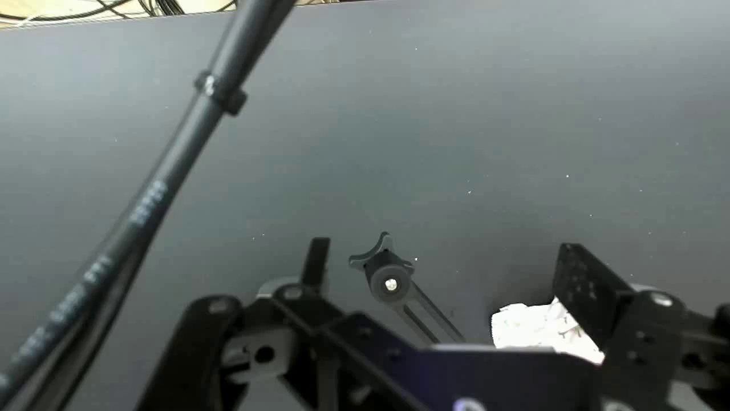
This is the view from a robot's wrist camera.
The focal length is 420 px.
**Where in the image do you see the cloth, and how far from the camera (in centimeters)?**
(x=541, y=328), 49.0 cm

